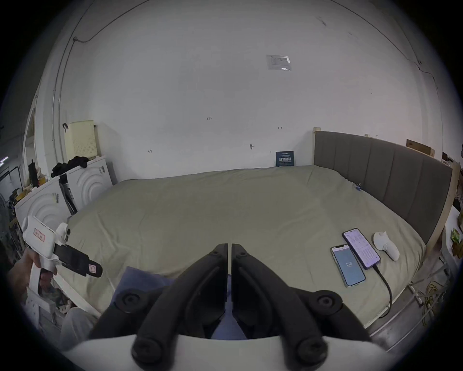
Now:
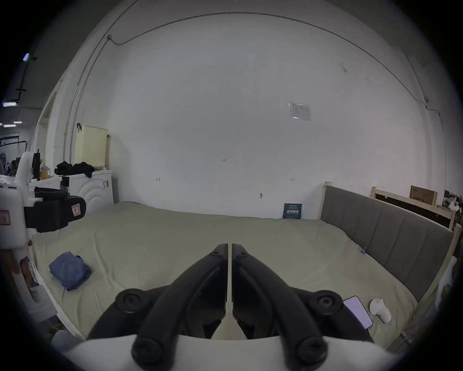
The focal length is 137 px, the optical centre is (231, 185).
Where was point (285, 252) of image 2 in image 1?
[278, 191]
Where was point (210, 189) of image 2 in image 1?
[201, 148]
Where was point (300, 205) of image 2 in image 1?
[292, 152]
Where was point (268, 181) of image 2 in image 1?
[256, 132]
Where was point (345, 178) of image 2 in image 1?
[335, 125]
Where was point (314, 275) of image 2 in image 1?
[309, 208]
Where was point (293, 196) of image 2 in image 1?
[283, 144]
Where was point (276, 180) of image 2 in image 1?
[264, 130]
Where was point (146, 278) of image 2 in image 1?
[146, 232]
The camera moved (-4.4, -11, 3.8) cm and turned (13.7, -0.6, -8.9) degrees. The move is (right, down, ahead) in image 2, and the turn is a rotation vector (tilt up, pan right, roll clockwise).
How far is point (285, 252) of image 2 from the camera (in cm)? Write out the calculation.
In image 1: (278, 191)
Lens distortion: too large to triangulate
Estimated depth ≈ 61.2 cm
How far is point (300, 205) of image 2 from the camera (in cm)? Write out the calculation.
In image 1: (292, 152)
Lens distortion: too large to triangulate
Estimated depth ≈ 115.0 cm
